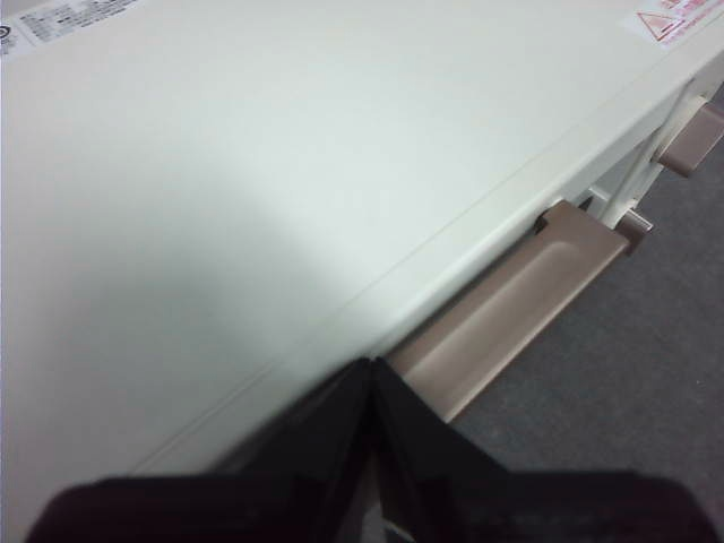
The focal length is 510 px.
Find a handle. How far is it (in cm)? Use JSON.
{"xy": [448, 359], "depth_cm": 14.8}
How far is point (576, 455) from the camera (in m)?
0.318
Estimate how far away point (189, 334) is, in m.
0.133
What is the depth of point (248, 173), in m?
0.163
